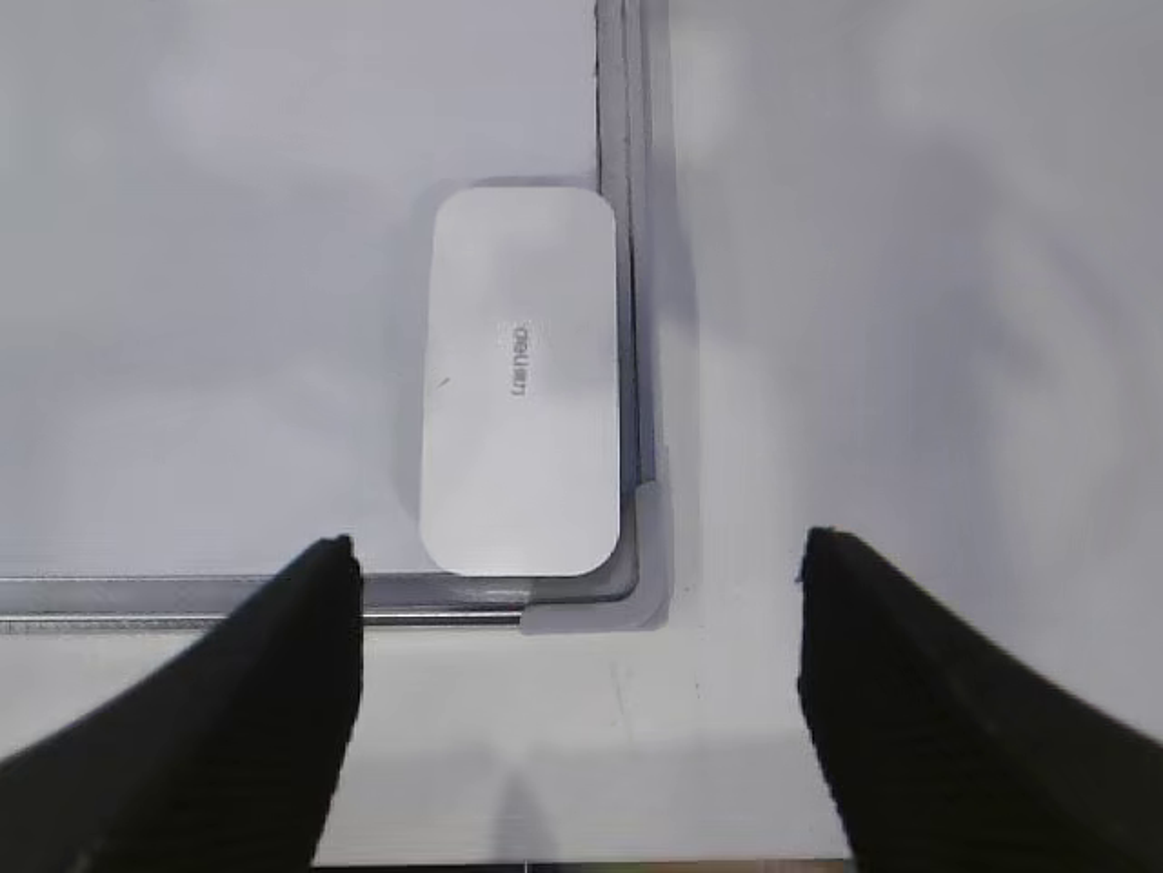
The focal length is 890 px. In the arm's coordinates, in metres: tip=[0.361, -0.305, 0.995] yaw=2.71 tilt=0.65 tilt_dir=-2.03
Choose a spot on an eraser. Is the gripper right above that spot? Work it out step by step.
Eraser: pixel (524, 379)
Spot straight below the gripper: (556, 601)
Error right in the image ≈ -0.010 m
Error up in the image ≈ 0.070 m
Image right, in the arm's axes = (cos(yaw), sin(yaw)) = (cos(2.71), sin(2.71)) = (-0.908, 0.418)
Image up, in the arm's axes = (-sin(yaw), cos(yaw)) = (-0.418, -0.908)
Move = error right × image right + error up × image up = -0.010 × (-0.908, 0.418) + 0.070 × (-0.418, -0.908) = (-0.020, -0.068) m
Goal = tip + move = (0.361, -0.305) + (-0.020, -0.068) = (0.341, -0.373) m
Distance to move = √((-0.020)² + (-0.068)²) = 0.071 m
Lined up (within 0.02 m)? 0.071 ≥ 0.02, so no
